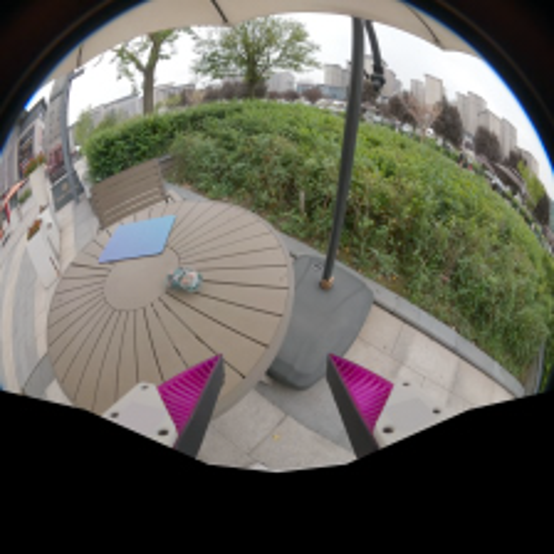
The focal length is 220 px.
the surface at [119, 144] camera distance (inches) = 84.4
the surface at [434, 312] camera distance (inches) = 51.7
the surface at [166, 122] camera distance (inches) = 100.9
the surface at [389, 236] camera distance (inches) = 55.6
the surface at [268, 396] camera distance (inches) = 40.7
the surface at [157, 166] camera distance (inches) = 41.7
